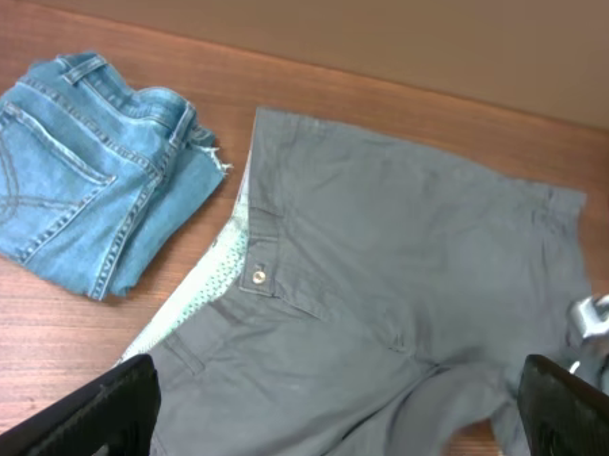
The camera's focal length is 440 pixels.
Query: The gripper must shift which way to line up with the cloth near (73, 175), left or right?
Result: Left
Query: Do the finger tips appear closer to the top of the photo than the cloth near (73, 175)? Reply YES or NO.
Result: NO
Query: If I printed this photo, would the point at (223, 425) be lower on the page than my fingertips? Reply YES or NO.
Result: YES
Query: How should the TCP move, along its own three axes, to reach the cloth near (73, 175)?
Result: Left by 27.0 centimetres, down by 7.9 centimetres, forward by 34.2 centimetres
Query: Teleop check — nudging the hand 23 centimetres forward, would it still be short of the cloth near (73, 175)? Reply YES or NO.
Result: YES
